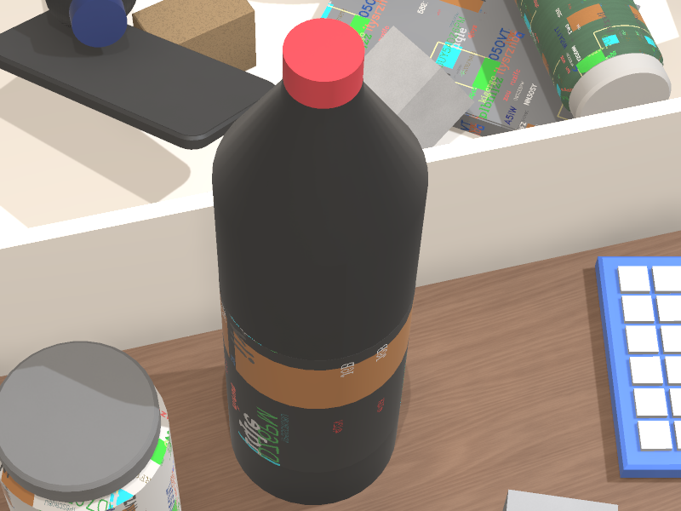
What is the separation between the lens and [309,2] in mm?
1003

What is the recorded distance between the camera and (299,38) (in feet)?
1.931

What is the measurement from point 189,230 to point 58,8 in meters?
0.174

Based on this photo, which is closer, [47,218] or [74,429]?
[74,429]

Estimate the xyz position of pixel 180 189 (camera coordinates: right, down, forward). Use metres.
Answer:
(-0.092, -0.038, 0.925)

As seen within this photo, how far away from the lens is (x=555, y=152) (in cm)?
81.8

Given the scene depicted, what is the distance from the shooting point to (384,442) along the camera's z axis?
2.637 feet

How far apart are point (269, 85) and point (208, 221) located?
0.113 meters

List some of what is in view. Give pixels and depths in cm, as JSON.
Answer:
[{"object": "jar", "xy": [85, 433], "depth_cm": 68.5}, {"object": "phone", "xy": [134, 80], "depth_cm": 86.6}]

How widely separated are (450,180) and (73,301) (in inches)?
7.93

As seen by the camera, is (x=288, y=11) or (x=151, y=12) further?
(x=288, y=11)

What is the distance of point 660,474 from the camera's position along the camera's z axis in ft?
2.735

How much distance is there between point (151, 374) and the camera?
2.833 ft

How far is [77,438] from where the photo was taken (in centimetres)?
68.4

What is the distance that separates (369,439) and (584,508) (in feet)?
0.375

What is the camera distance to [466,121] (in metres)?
0.945

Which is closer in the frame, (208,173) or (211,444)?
(211,444)

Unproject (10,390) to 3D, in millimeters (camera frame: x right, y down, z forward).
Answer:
(-143, 58, 695)
